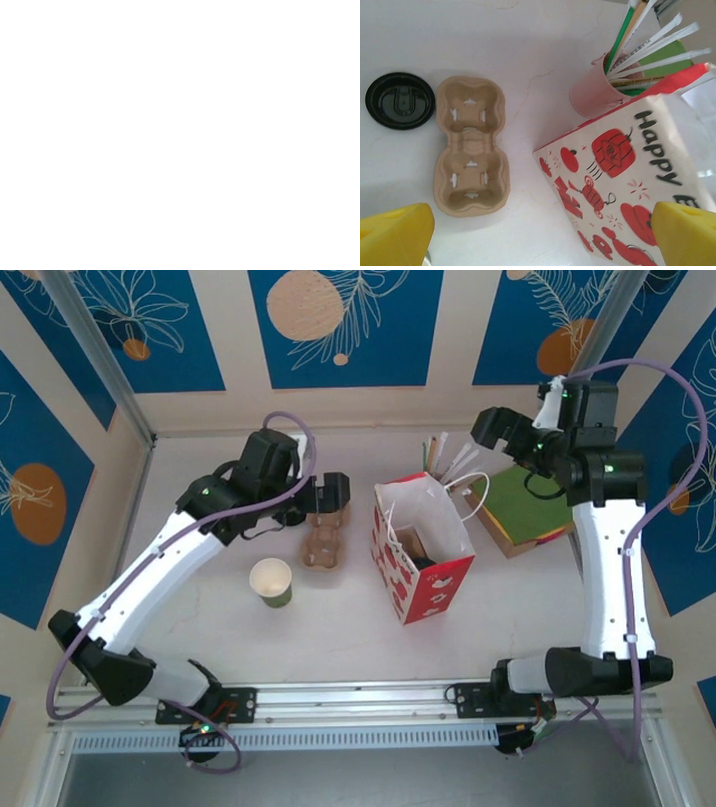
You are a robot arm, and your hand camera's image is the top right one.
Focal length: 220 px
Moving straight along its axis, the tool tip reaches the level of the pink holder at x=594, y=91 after 13 in.
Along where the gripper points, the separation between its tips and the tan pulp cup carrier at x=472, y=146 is 8 in.
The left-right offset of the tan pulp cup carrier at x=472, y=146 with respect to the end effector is 4 in to the left.
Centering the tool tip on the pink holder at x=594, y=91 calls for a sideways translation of 4 in to the right.
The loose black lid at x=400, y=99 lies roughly 13 in from the fingertips.
